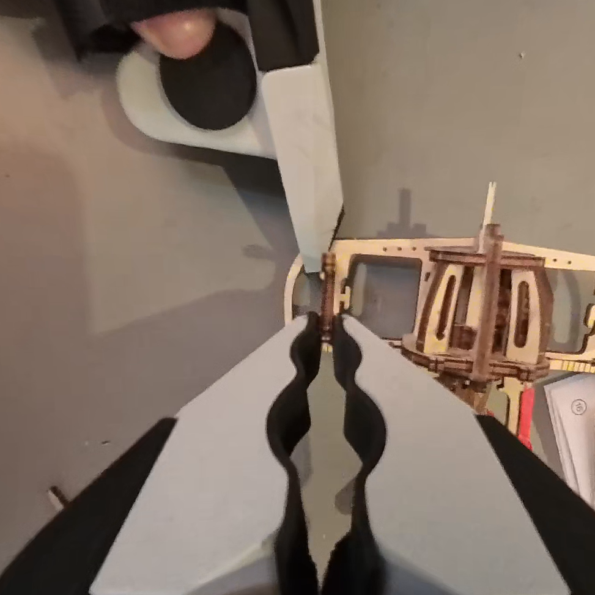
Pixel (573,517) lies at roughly 7 cm from the camera.
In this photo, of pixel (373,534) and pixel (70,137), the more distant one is pixel (70,137).
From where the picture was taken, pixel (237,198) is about 19 cm away.
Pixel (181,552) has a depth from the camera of 7 cm.
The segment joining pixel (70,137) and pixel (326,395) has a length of 13 cm.
